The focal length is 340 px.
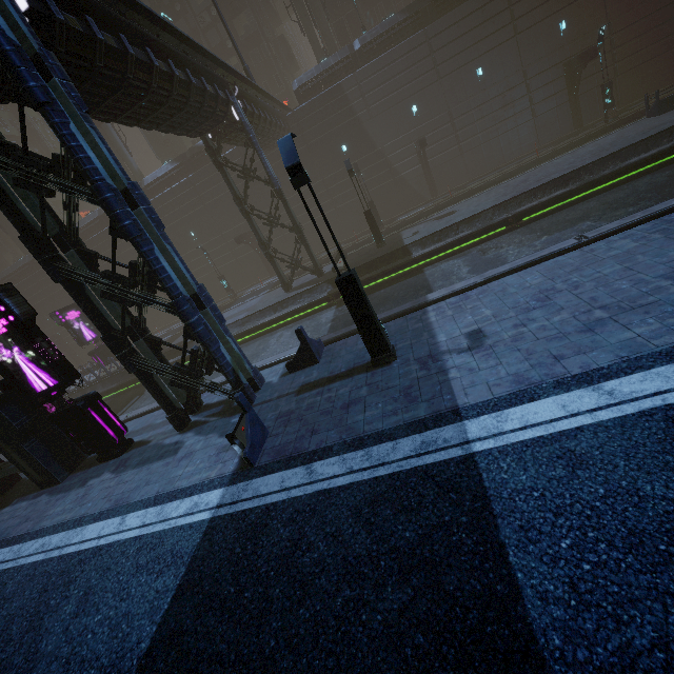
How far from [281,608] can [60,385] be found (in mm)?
9957

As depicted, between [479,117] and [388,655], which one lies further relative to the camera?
[479,117]

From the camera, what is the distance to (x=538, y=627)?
10.3 ft

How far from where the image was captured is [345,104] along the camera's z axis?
29031mm

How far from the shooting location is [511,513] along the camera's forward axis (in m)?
4.10

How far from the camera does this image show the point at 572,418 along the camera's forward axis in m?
4.84

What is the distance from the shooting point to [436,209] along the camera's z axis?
25.2 metres

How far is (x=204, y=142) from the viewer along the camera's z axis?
771 inches

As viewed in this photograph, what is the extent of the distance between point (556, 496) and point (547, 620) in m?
1.34

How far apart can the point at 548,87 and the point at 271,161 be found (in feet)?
78.1

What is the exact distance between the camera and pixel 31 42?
7305 millimetres

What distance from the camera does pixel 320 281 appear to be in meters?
21.3

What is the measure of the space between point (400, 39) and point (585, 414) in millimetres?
33585

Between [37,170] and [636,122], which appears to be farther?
[636,122]

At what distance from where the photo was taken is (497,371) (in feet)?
21.2

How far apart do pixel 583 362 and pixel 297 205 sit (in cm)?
3150

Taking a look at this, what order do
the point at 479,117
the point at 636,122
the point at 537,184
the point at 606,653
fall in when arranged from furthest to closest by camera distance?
the point at 479,117
the point at 636,122
the point at 537,184
the point at 606,653

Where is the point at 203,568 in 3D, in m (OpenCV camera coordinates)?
(-2.19, 3.79, 5.53)

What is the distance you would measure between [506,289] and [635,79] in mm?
31566

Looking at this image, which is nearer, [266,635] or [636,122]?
[266,635]

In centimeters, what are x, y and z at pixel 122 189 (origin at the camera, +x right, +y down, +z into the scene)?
(-537, -371, 845)

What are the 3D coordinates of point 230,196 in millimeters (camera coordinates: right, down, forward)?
(-10596, -13937, 33406)

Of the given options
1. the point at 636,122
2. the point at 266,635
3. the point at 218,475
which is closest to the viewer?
the point at 266,635
